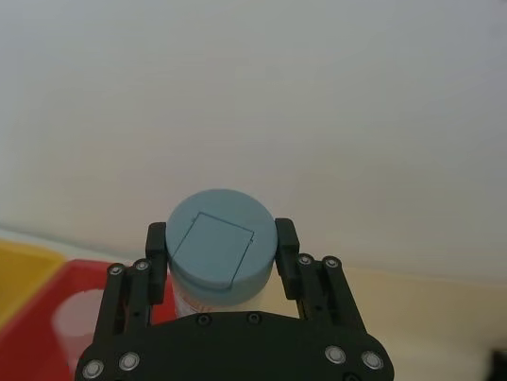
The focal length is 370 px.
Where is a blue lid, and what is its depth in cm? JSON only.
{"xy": [219, 253], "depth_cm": 15.2}
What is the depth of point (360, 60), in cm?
29.7
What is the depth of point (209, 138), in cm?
36.5
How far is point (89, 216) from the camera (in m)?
0.480
